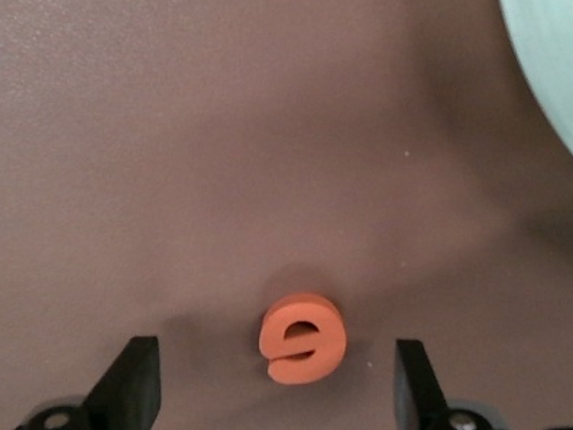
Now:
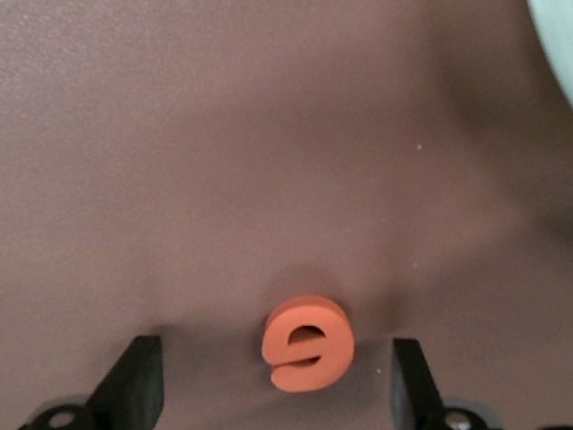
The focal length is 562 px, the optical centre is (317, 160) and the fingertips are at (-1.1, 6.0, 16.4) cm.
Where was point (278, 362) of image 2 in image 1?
[274, 356]
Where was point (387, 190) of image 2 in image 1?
[377, 194]
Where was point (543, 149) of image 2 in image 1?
[523, 156]
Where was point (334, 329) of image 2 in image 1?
[328, 325]
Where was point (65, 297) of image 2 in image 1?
[73, 296]
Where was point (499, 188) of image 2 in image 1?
[483, 193]
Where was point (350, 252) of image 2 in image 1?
[343, 252]
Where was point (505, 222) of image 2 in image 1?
[489, 224]
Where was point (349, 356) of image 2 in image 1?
[341, 350]
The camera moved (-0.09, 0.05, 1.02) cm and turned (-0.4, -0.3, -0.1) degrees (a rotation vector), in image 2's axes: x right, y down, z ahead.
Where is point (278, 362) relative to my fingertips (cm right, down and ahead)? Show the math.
Match in image 1: (274, 356)
Lens distortion: small
Corrected for the turn = (274, 356) rotated by (0.4, 0.3, 0.1) degrees = (277, 351)
Shift in y = 351 - 362 = -11 px
Pixels from centre = 351 - 160 = 191 px
Depth = (focal length * move down - pixels from centre * move ahead) / shift = (562 * 0.05 - 191 * 1.02) / (-11) = (28.1 - 194.82) / (-11) = -166.72 / (-11) = 15.2 cm
Right of the camera = (x - centre x) * depth / focal length = (278 - 317) * 15.2 / 562 = -1.1 cm
Down from the camera = (y - centre y) * depth / focal length = (362 - 160) * 15.2 / 562 = 5.5 cm
From the fingertips = (right, down, depth) - fingertips = (-1.1, 5.5, 15.2) - (-1.1, 6.0, 16.4) = (0.0, -0.5, -1.2) cm
Between the fingers? yes
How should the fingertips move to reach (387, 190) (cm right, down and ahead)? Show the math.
Match in image 1: (377, 194)
Lens distortion: small
Corrected for the turn = (377, 194) rotated by (0.4, 0.3, 0.1) degrees = (380, 190)
Shift in x = 380 - 387 = -7 px, too small to triangulate
Estimated depth ~ 15.5 cm
Right of the camera = (x - centre x) * depth / focal length = (387 - 317) * 15.5 / 562 = 1.9 cm
Down from the camera = (y - centre y) * depth / focal length = (190 - 160) * 15.5 / 562 = 0.8 cm
From the fingertips = (right, down, depth) - fingertips = (1.9, 0.8, 15.5) - (-1.1, 6.0, 16.4) = (3.0, -5.2, -0.9) cm
Between the fingers? no
